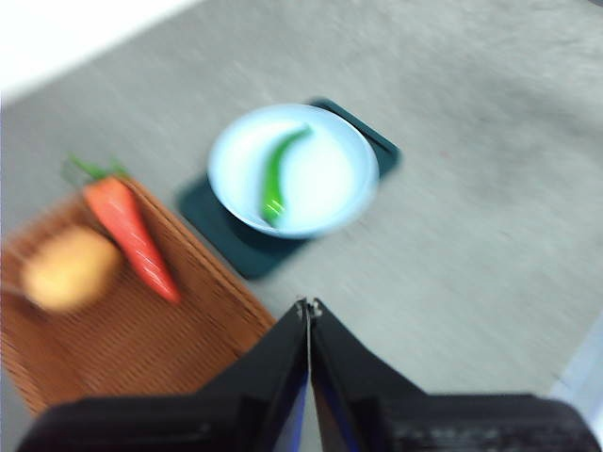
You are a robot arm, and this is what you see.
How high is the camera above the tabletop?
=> 437 millimeters
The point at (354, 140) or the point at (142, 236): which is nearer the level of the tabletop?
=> the point at (354, 140)
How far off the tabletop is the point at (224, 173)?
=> 16 millimeters
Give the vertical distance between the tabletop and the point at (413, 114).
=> 0 millimeters
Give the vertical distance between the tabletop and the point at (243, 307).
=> 62 millimeters
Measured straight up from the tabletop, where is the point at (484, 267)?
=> 0 millimeters
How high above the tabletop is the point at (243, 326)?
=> 43 millimeters
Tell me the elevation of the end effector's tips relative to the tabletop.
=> 310 millimeters
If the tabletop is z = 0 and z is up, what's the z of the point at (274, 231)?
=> 18 millimeters
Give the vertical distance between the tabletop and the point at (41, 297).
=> 57 millimeters
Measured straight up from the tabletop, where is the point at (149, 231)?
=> 39 millimeters
